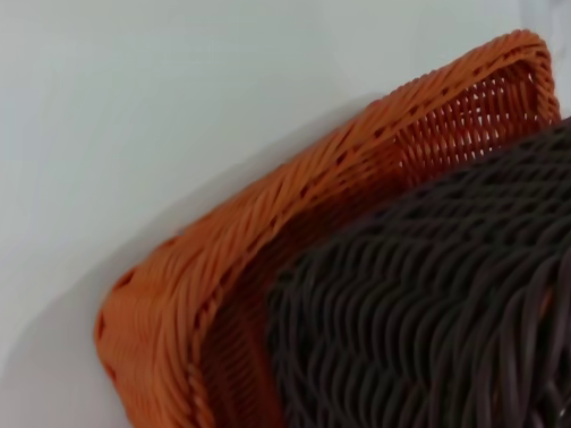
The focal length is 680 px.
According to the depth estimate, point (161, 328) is 0.226 metres from the camera.
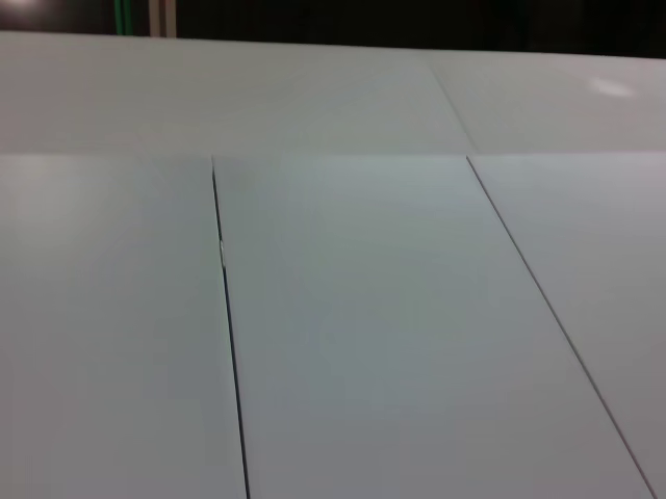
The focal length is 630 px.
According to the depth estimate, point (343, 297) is 0.748 metres from the camera.
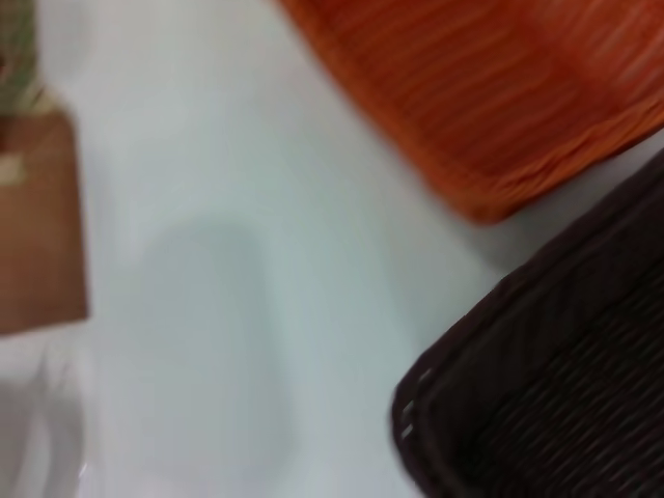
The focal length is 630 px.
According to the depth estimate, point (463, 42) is 0.449 metres from the camera.
